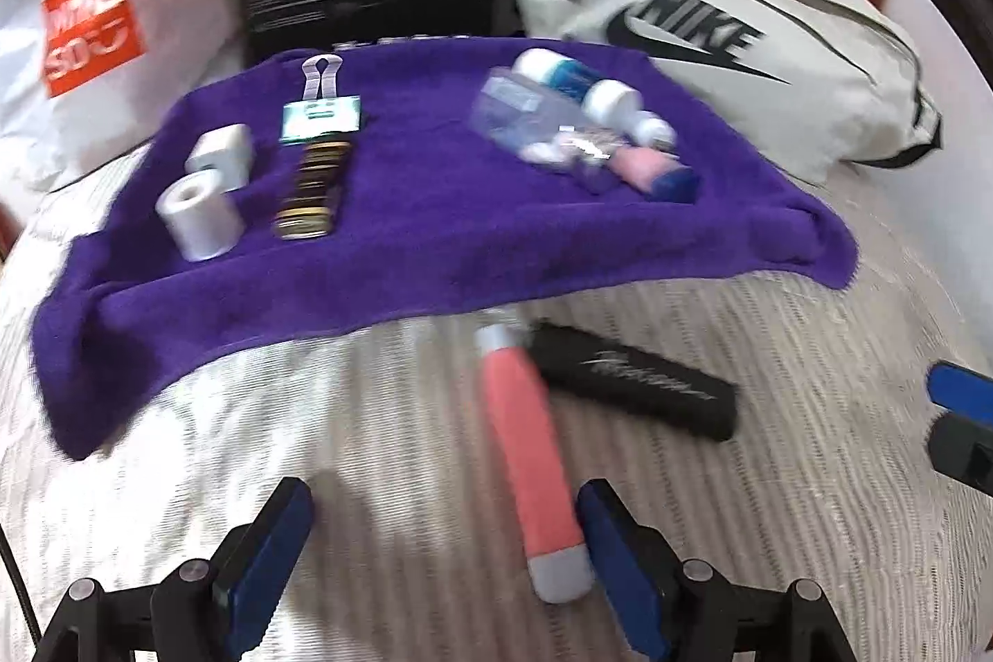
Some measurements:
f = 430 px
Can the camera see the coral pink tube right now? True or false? true
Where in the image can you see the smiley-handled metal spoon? I don't see a smiley-handled metal spoon.
